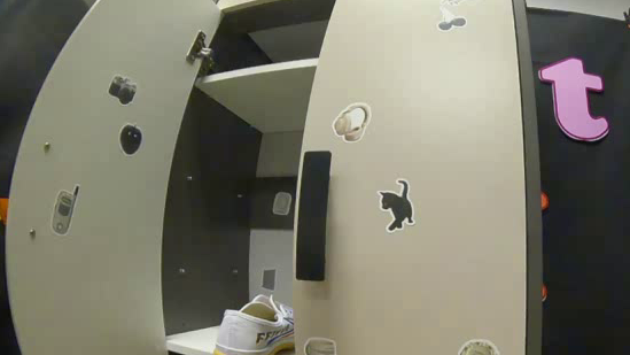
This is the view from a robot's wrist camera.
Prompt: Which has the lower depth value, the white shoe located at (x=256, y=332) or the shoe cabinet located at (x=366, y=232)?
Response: Between the white shoe located at (x=256, y=332) and the shoe cabinet located at (x=366, y=232), the one more in the foreground is the shoe cabinet.

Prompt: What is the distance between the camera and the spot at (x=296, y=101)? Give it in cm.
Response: The distance from the camera to the spot at (x=296, y=101) is 66.3 centimetres.

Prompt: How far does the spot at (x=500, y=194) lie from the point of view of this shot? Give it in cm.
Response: In camera coordinates, the spot at (x=500, y=194) has a depth of 34.7 centimetres.

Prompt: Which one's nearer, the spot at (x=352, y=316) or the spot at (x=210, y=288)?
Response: From the camera's viewpoint, the closer of the spot at (x=352, y=316) and the spot at (x=210, y=288) is the spot at (x=352, y=316).

